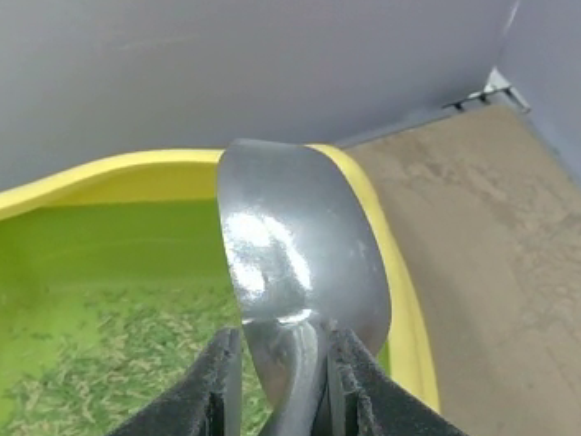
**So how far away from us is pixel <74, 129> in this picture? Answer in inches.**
20.6 in

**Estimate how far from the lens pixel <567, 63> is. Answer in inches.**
23.0 in

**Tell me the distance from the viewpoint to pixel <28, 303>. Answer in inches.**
19.1 in

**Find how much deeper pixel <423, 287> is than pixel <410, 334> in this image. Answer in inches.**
7.5 in

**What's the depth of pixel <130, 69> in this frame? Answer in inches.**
19.9 in

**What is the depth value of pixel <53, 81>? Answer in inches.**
19.1 in

